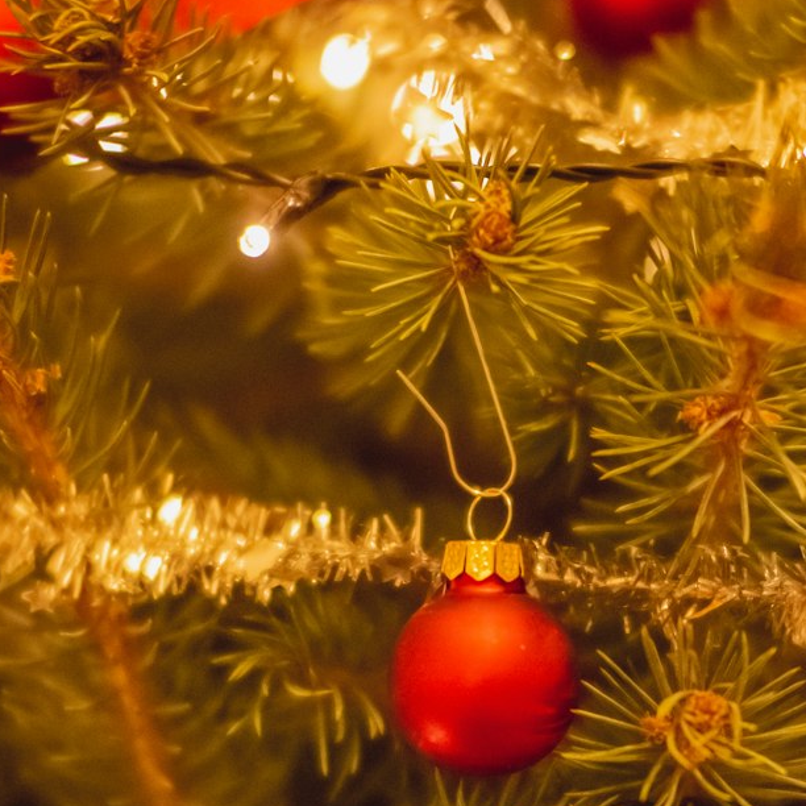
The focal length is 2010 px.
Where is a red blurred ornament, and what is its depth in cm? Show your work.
Location: (483, 669)
Edges: (480, 540), (487, 776)
Span in the image = √((487 - 480)² + (776 - 540)²) = 236 px
Real span ≈ 3.9 cm
Depth = focal length · real span / span in the image = 2010 · 3.9 / 236 = 33.2 cm
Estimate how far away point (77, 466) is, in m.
0.353
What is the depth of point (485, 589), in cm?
33.6
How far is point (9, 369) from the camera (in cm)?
33.1
